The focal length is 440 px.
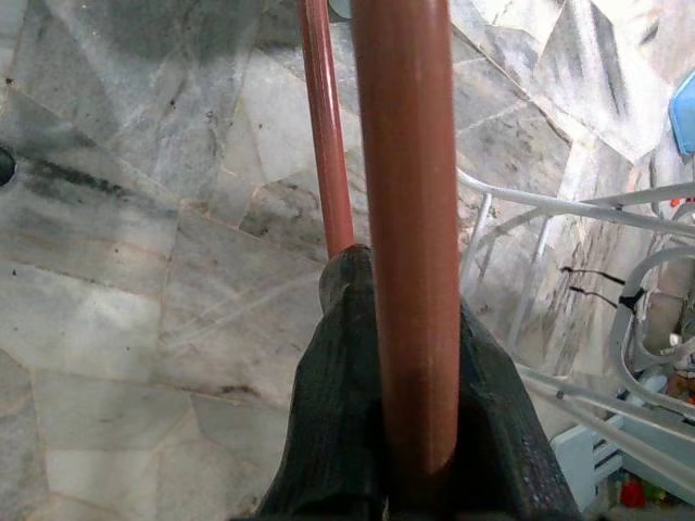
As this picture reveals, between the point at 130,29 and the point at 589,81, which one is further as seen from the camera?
the point at 589,81

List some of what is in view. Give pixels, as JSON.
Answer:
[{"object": "thick bar", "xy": [405, 218]}]

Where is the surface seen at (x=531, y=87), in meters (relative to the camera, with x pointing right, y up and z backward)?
(0.481, 0.441, -1.146)

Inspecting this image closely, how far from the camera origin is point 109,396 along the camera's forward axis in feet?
2.504

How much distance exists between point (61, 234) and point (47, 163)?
0.109 meters

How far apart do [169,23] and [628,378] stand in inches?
37.69

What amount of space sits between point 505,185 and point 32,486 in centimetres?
117.2

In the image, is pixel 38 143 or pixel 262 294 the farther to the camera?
pixel 262 294

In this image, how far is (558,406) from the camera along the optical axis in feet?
2.552

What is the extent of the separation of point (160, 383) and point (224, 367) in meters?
0.116

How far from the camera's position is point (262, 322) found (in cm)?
87.6

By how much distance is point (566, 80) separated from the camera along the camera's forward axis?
1.211 meters

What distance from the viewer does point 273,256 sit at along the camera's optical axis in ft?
2.831

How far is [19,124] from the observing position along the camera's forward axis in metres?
0.638

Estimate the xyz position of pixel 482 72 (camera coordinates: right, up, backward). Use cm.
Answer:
(32.6, 44.2, -105.5)

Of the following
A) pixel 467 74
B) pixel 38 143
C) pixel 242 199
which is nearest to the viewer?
pixel 38 143

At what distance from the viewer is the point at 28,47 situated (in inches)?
24.82

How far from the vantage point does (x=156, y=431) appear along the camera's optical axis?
2.668ft
